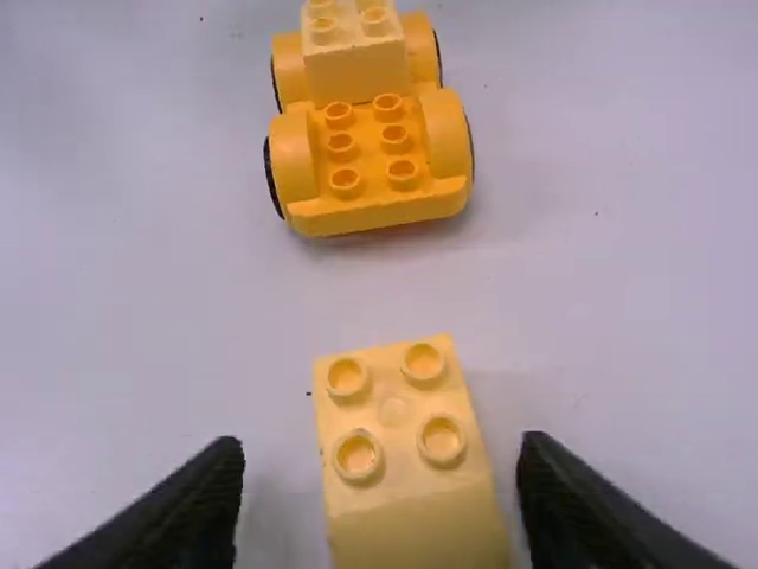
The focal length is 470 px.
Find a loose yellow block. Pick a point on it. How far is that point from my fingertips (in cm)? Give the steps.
Where the fingertips would meet: pixel (383, 460), depth ≈ 9.5 cm
Loose yellow block: pixel (404, 451), depth ≈ 8.9 cm
Forward = object depth − fingertip depth = 8.9 − 9.5 = -0.6 cm
Right of the fingertips ≈ 0.4 cm
Down from the fingertips ≈ -0.4 cm
Straight-line distance = √(forward² + right² + down²) = √((-0.6)² + 0.4² + (-0.4)²) = 0.8 cm
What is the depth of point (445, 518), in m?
0.082
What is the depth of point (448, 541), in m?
0.082
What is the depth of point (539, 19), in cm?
21.2
